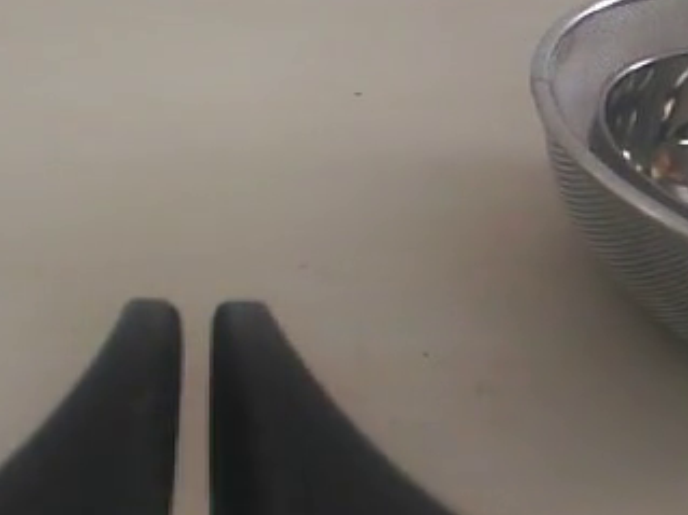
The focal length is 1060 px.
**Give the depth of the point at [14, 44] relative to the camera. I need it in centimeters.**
55.0 centimeters from the camera.

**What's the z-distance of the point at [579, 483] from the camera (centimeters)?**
About 35.2 centimeters.

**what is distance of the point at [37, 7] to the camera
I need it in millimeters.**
It's about 587 millimeters away.

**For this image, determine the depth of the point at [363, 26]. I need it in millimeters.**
I'd estimate 598 millimeters.

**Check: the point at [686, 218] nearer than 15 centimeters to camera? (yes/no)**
no

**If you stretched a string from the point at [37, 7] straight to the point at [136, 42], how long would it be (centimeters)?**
Close to 7.3 centimeters.

